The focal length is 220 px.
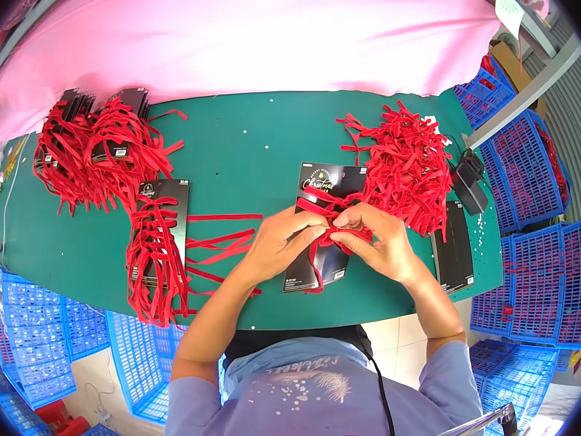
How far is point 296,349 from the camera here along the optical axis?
1.318ft

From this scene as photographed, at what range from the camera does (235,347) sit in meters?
0.46

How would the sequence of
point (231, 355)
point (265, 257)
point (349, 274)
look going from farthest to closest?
point (231, 355)
point (349, 274)
point (265, 257)

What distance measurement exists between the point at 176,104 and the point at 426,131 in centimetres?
60.1

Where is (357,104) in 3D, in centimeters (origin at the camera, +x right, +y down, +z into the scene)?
(16.8, -28.2, 48.6)

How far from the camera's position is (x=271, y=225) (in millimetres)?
283

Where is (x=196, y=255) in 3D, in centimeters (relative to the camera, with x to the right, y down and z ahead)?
(-17.2, 6.8, 38.0)

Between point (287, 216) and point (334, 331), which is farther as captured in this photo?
point (334, 331)

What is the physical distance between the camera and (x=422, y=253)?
0.41m

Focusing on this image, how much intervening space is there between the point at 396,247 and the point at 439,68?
56.3 cm

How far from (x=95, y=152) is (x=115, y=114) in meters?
0.10

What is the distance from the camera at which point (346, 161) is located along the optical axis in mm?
453

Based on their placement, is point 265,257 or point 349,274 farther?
point 349,274

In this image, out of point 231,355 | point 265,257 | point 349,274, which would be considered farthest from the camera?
point 231,355

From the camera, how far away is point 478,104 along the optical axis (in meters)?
0.64

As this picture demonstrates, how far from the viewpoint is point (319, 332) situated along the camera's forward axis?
0.46m

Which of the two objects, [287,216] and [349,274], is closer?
[287,216]

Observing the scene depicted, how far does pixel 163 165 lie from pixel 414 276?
49.8cm

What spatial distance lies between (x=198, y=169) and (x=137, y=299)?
0.29m

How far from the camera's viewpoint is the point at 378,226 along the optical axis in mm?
242

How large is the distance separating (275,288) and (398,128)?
41.4 cm

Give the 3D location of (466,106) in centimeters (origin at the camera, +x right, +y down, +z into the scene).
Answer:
(80.0, -50.2, 68.1)

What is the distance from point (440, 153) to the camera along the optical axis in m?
0.39
